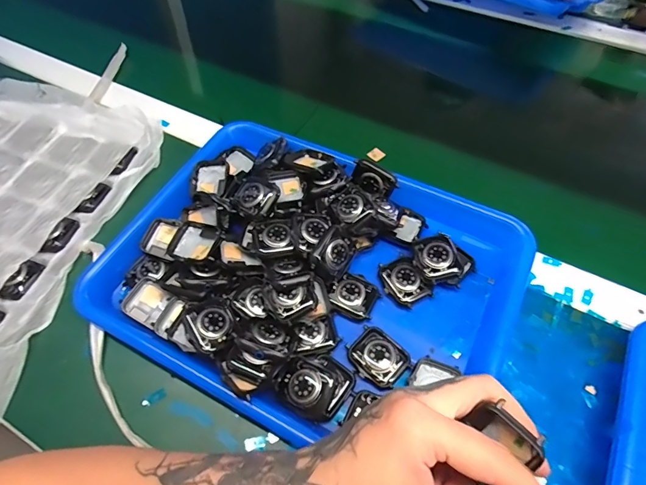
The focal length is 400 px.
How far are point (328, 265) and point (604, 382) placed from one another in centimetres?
23.1

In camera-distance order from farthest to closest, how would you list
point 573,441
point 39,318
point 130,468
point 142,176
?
point 142,176, point 39,318, point 573,441, point 130,468

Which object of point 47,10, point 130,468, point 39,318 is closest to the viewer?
point 130,468

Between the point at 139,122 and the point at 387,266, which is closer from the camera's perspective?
the point at 387,266

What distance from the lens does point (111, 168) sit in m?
0.41

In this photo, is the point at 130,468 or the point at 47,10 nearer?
the point at 130,468

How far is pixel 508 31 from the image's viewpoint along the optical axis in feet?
1.96

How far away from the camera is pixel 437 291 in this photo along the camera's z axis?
0.34m

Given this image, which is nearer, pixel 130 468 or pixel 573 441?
pixel 130 468

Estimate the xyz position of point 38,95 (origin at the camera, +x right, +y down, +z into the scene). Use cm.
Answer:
(-34.2, -17.6, 47.4)

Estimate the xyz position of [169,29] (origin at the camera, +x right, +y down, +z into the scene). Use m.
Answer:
(-0.363, -0.503, 0.933)

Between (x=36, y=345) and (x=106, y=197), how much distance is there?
0.15 meters

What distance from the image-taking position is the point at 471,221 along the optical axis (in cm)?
36.0

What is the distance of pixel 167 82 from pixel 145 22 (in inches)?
5.62

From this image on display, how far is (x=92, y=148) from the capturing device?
43.5 centimetres

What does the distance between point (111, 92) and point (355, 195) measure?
37.2cm

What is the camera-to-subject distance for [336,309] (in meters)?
0.33

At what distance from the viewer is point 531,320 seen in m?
0.33

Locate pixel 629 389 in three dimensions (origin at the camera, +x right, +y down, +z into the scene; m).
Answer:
(0.214, 0.102, 0.276)

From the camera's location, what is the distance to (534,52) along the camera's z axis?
23.51 inches

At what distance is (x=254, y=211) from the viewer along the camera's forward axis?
35.1 centimetres

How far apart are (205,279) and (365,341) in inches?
5.57

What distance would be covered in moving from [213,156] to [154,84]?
75.6 cm
